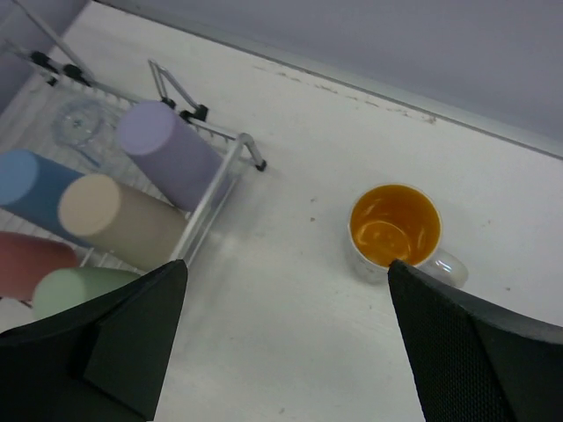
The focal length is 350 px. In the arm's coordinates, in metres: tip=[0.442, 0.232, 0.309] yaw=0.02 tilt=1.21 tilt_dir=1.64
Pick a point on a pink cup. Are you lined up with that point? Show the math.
Pink cup: at (28, 257)
Spot straight below the gripper: (320, 308)
Offset right in the image ≈ -0.303 m
Offset up in the image ≈ 0.047 m
Image right, in the arm's axes = (cos(yaw), sin(yaw)) = (cos(0.02), sin(0.02)) = (1.000, 0.020)
Image up, in the arm's axes = (-sin(yaw), cos(yaw)) = (-0.020, 1.000)
Move = offset right × image right + offset up × image up = -0.303 × (1.000, 0.020) + 0.047 × (-0.020, 1.000) = (-0.304, 0.041) m
Target = tip + move = (0.442, 0.232) + (-0.304, 0.041) = (0.138, 0.273) m
Distance to move = √((-0.304)² + 0.041²) = 0.307 m
Lined up (within 0.02 m)? 0.307 ≥ 0.02, so no
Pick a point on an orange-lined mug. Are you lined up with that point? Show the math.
Orange-lined mug: at (393, 220)
Spot straight below the gripper: (320, 308)
Offset right in the image ≈ 0.093 m
Offset up in the image ≈ 0.101 m
Image right, in the arm's axes = (cos(yaw), sin(yaw)) = (cos(0.02), sin(0.02)) = (1.000, 0.020)
Image up, in the arm's axes = (-sin(yaw), cos(yaw)) = (-0.020, 1.000)
Move = offset right × image right + offset up × image up = 0.093 × (1.000, 0.020) + 0.101 × (-0.020, 1.000) = (0.091, 0.103) m
Target = tip + move = (0.442, 0.232) + (0.091, 0.103) = (0.533, 0.335) m
Distance to move = √(0.091² + 0.103²) = 0.137 m
Lined up (within 0.02 m)? 0.137 ≥ 0.02, so no
